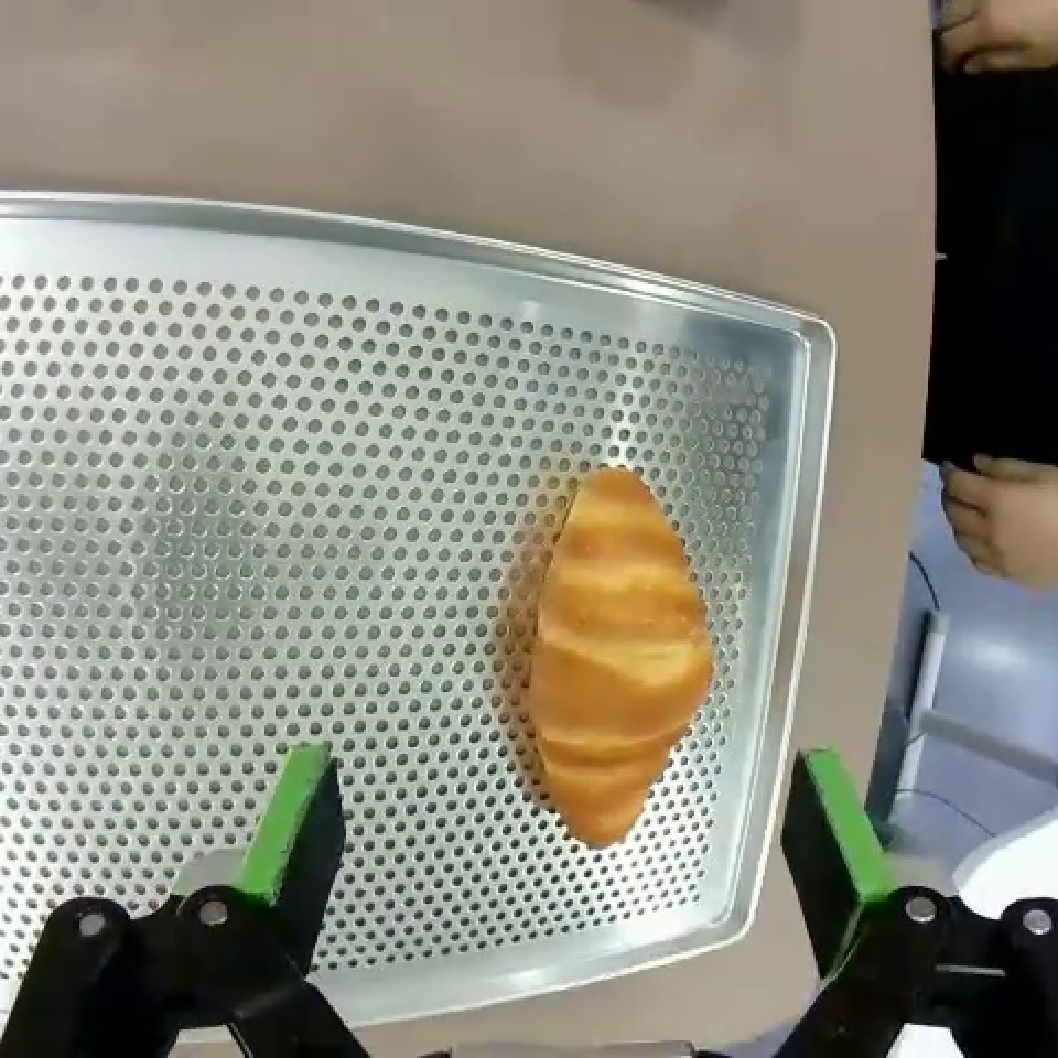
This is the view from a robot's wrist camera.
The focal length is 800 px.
To grasp the golden croissant-shaped bread, what opening width is needed? Answer in cm. A rough figure will do. Just the number. 6
Using depth, how far is the tray at x=217, y=474 from the golden croissant-shaped bread at x=624, y=651? Answer in cm. A rough figure will do. Just the number. 15
Looking at this photo, what's the depth of the golden croissant-shaped bread? Answer in cm. A rough figure will do. Just the number. 27
